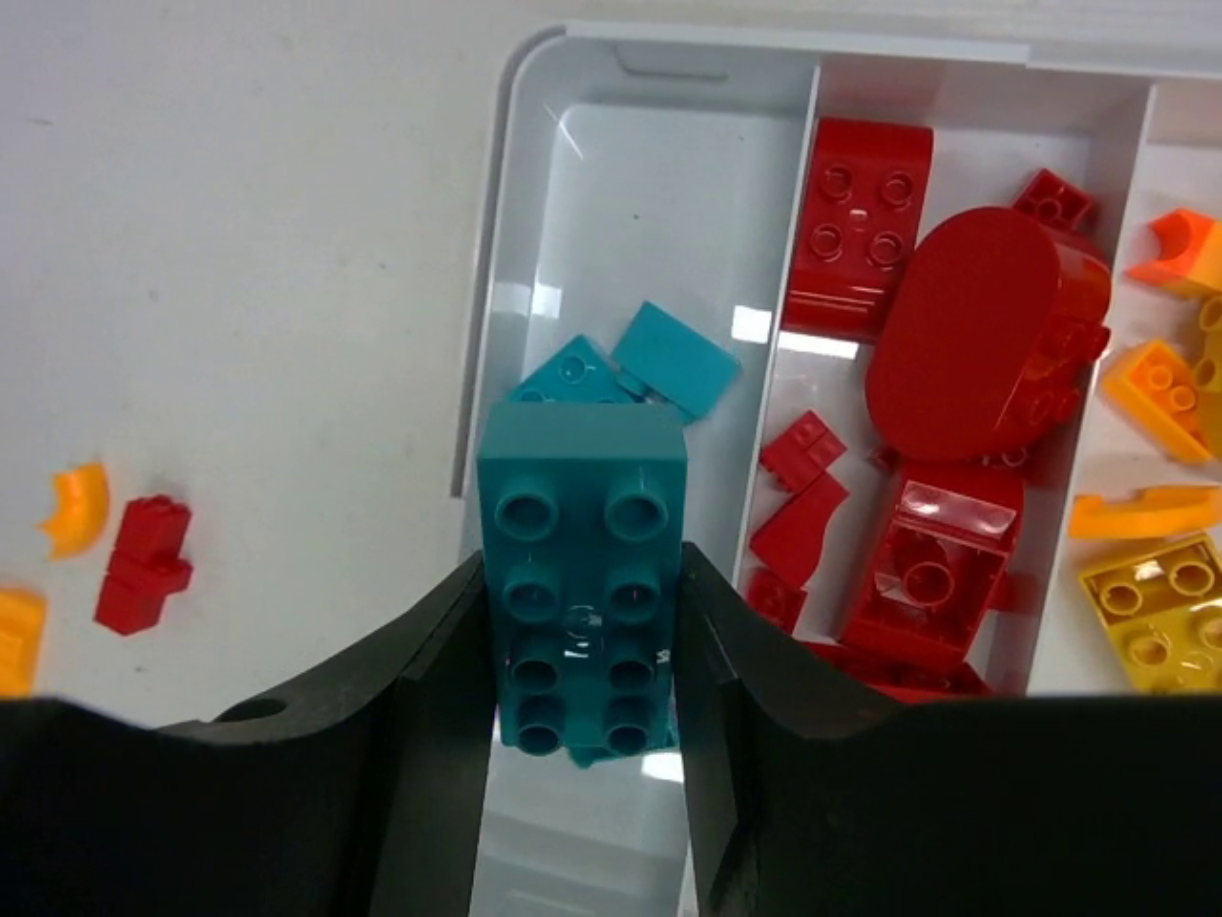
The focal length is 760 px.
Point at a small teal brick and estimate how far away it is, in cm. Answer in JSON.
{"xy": [659, 354], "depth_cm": 20.7}
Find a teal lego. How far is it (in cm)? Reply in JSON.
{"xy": [583, 482], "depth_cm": 11.4}
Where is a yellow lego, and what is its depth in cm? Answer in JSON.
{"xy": [1156, 600], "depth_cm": 19.6}
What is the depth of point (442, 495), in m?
0.265
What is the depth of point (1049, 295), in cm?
17.2
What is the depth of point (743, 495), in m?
0.237
